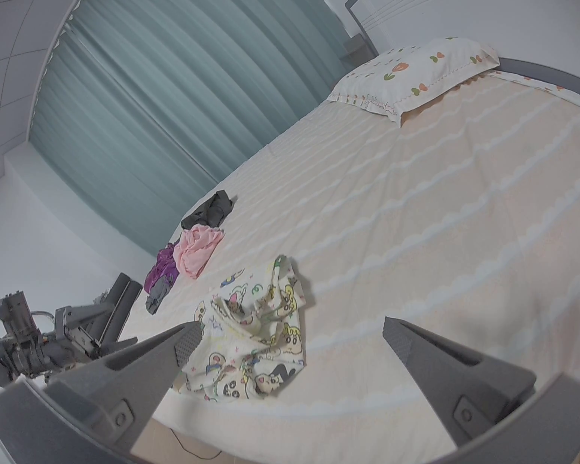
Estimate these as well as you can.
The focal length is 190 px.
Query: Is the spot at (x=379, y=246) or is the spot at (x=334, y=400) the farther one from the camera?
Result: I'd go with the spot at (x=379, y=246).
Query: Is the spot at (x=172, y=138) or is the spot at (x=440, y=323) the farther one from the camera?
Result: I'd go with the spot at (x=172, y=138).
Query: Is the spot at (x=292, y=143) or is the spot at (x=213, y=157) the farther one from the camera?
Result: I'd go with the spot at (x=213, y=157).
Query: Taking 2000mm as the threshold, is the spot at (x=268, y=142) beyond it from the camera? (yes/no)
Result: no
Query: Can you estimate how far the spot at (x=334, y=400) is from the spot at (x=268, y=142)? In millimeters, please.
Result: approx 1680mm
